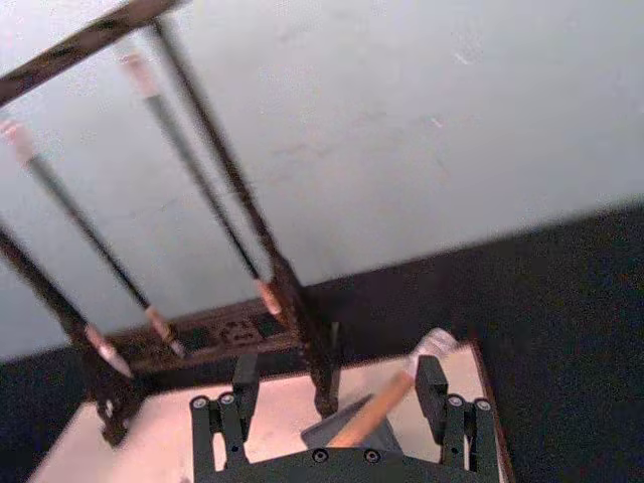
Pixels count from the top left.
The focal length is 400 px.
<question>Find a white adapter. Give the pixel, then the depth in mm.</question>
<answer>I don't see the white adapter anywhere in the frame.</answer>
<question>Depth of the spot at (457, 280) from the viewer? A rough figure will do.</question>
<answer>About 432 millimetres</answer>
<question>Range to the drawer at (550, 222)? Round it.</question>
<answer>I can't spot any drawer.</answer>
<question>Estimate how far the spot at (273, 129) lies from the handle at (377, 412) in the physical scene. A rough figure will do.</question>
<answer>About 314 millimetres</answer>
